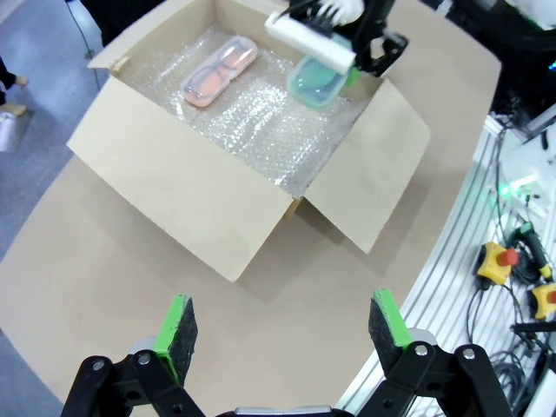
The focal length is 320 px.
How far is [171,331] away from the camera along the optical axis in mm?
101

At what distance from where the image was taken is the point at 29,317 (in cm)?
39.7

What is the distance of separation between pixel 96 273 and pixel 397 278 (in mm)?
477

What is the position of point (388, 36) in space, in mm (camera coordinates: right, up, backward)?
(126, 200, -302)

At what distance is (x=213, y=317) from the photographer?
0.435 metres

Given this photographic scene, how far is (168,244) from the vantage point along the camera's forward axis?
455 mm

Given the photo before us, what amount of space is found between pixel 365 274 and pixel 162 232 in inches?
12.59

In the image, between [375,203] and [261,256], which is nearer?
[375,203]

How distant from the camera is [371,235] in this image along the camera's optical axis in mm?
410

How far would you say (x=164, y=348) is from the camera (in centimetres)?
9.2

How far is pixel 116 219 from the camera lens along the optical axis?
0.456 metres

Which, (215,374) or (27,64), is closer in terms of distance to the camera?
(215,374)

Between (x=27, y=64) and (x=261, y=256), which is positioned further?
(x=27, y=64)

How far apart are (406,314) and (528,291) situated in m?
0.415

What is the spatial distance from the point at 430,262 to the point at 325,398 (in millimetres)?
387

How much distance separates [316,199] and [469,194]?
0.543m

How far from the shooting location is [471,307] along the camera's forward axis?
620mm

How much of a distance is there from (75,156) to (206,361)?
412 mm

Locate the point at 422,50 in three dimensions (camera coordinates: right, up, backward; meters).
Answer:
(0.338, 0.377, -0.611)

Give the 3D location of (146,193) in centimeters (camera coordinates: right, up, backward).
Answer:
(-17.4, 2.6, -39.4)

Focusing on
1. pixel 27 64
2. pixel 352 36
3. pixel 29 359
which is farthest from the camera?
pixel 27 64

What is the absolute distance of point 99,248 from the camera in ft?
1.449

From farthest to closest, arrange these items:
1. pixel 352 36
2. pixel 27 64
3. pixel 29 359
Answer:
pixel 27 64
pixel 29 359
pixel 352 36
